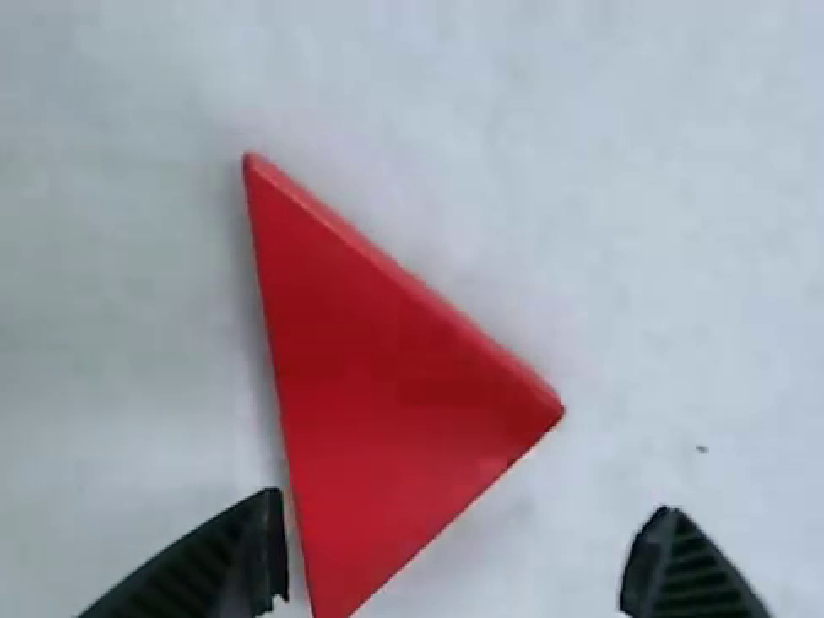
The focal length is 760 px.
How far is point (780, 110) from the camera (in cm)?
11.8
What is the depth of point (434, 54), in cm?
11.6
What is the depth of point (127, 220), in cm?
12.8
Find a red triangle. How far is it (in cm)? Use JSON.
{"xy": [387, 341], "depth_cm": 12.5}
